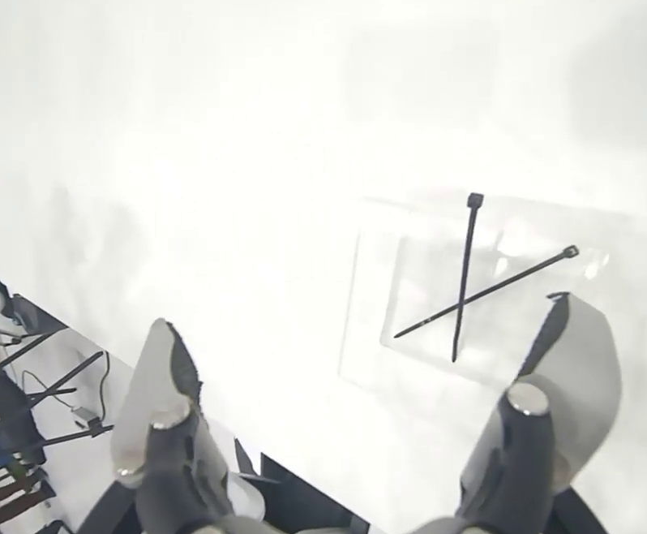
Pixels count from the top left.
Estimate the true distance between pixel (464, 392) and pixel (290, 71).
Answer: 8.1 in
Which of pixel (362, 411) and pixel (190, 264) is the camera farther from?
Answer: pixel (190, 264)
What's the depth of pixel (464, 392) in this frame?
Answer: 7.4 in
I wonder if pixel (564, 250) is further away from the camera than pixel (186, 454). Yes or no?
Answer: yes
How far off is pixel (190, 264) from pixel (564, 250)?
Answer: 11.1 in
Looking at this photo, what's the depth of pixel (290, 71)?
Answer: 8.7 in
